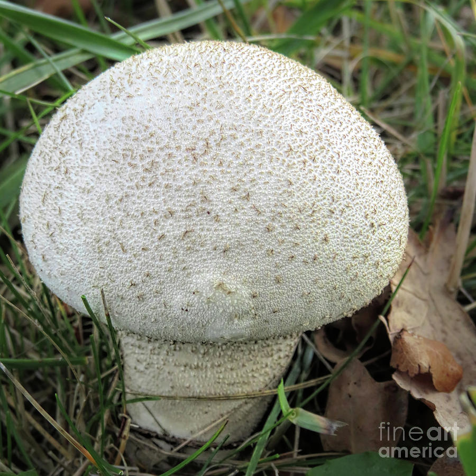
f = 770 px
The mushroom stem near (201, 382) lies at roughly 203 millimetres from the camera.
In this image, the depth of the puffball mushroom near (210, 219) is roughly 171 millimetres.
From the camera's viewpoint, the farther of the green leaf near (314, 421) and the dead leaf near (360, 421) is the dead leaf.
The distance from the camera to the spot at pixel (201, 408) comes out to 208 millimetres.
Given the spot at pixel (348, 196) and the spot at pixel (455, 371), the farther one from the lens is the spot at pixel (455, 371).
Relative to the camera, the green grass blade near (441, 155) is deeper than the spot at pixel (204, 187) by 64 millimetres.
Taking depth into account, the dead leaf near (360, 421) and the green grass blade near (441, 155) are 85 millimetres apart.
